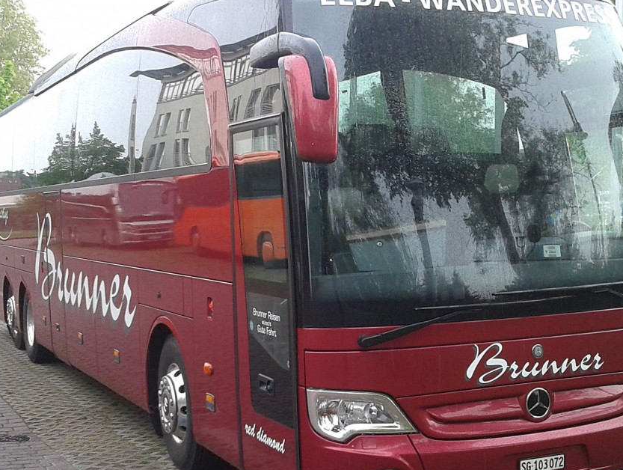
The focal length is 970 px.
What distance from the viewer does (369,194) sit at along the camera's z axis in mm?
5054

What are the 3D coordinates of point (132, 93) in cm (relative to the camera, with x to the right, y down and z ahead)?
(-152, -120, 826)

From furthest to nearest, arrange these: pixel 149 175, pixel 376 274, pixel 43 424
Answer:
1. pixel 43 424
2. pixel 149 175
3. pixel 376 274

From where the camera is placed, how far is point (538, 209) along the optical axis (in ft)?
17.4

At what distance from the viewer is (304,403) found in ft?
16.7

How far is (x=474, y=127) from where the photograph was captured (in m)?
5.28

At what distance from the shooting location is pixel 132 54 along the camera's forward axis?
838 centimetres

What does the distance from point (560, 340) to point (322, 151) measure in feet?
6.06

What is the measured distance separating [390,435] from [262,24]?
2.42m

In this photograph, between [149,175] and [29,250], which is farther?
[29,250]

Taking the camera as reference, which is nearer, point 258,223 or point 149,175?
point 258,223

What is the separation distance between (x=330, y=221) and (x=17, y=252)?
913cm

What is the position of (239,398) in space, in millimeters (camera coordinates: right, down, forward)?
(-440, 1001, 5945)

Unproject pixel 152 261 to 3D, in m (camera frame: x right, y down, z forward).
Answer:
(-1.24, 0.21, 7.60)

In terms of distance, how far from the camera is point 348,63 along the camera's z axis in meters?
5.19

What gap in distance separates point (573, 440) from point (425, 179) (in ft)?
5.41

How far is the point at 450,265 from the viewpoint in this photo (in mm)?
5071

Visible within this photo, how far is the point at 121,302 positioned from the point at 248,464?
304 centimetres

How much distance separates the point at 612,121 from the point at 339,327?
2.09 meters

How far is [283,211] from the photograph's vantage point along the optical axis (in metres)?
5.15

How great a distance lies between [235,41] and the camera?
6.01 m

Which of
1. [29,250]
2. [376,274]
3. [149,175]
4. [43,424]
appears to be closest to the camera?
[376,274]

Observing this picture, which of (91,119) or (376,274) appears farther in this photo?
(91,119)
